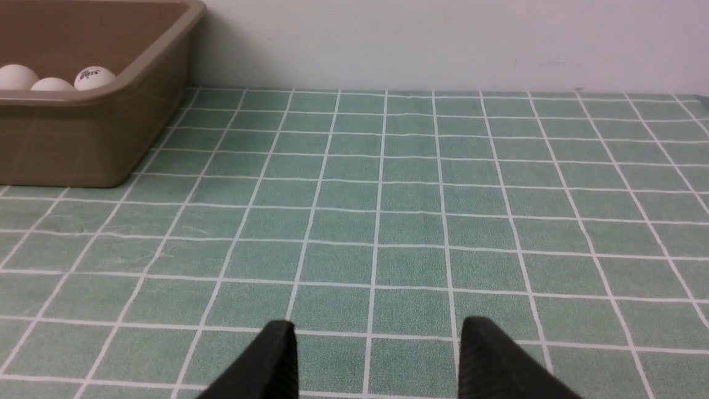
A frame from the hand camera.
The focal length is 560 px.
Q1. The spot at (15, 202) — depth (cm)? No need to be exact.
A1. 43cm

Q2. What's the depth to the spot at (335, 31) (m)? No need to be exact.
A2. 0.55m

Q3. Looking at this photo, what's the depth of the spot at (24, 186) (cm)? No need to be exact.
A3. 45cm

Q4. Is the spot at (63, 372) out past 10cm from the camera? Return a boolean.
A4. True

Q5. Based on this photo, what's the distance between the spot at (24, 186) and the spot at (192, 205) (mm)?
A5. 144mm

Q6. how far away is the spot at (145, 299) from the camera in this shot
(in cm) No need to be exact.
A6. 34cm

